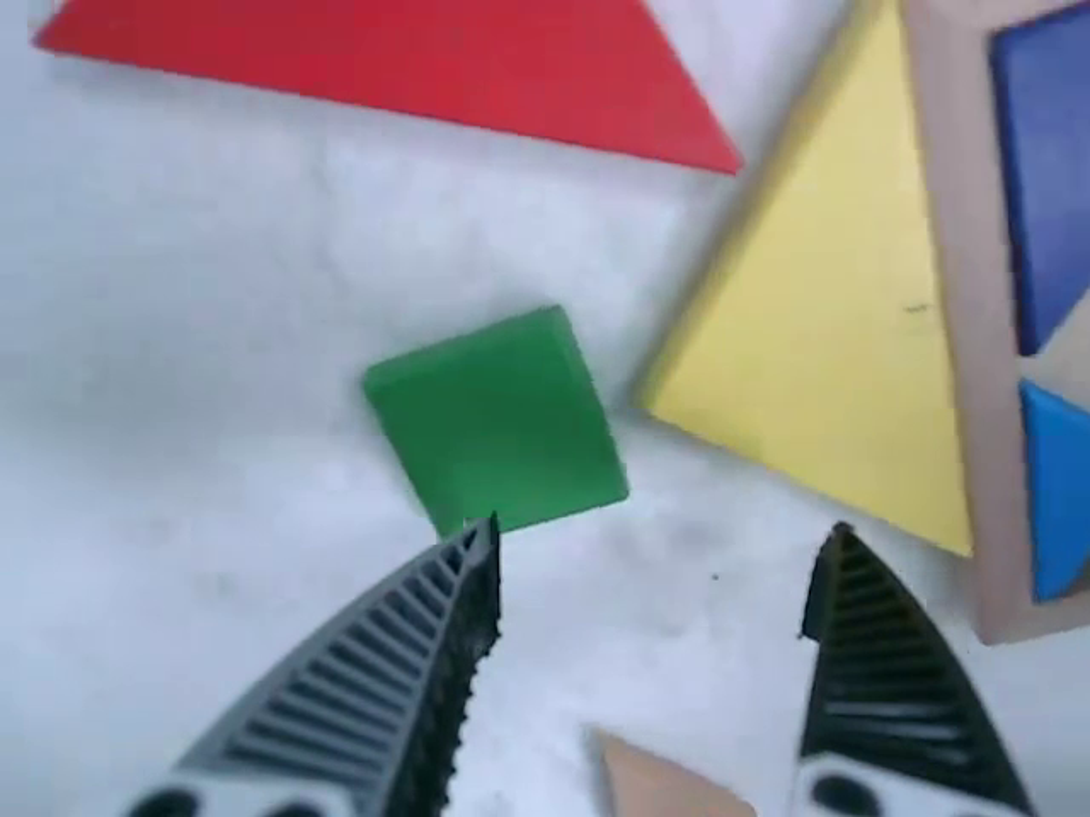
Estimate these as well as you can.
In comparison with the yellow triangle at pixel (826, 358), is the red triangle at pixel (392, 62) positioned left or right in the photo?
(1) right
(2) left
2

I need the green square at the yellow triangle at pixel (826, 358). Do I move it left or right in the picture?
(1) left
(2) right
2

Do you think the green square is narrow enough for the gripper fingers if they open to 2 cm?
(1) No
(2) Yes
1

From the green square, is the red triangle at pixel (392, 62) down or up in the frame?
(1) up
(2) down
1

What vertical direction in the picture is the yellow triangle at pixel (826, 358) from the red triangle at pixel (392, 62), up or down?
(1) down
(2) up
1

